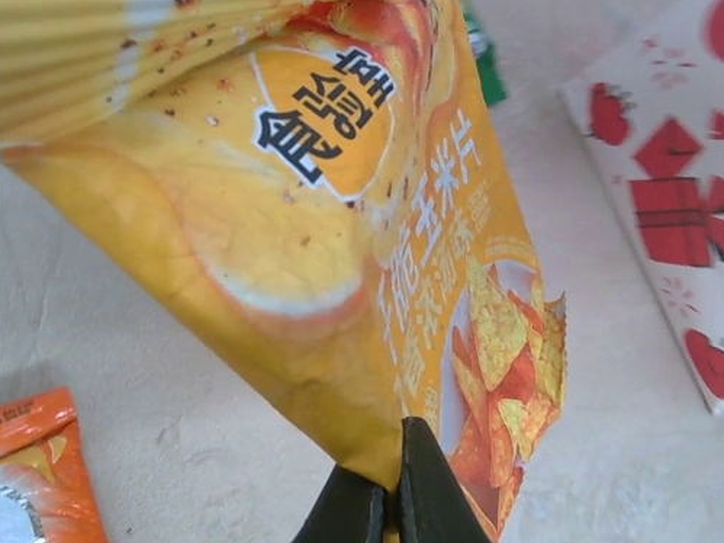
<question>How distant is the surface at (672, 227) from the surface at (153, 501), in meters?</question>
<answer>Approximately 0.267 m.</answer>
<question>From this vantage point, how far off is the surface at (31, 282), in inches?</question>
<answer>Approximately 7.7 in.</answer>
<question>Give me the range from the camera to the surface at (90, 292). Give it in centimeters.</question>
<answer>Approximately 20.3 cm.</answer>
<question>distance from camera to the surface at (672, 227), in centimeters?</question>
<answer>Approximately 28.4 cm.</answer>
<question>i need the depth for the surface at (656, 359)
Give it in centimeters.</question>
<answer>Approximately 30.4 cm.</answer>
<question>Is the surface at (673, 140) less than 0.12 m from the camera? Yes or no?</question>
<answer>No.</answer>
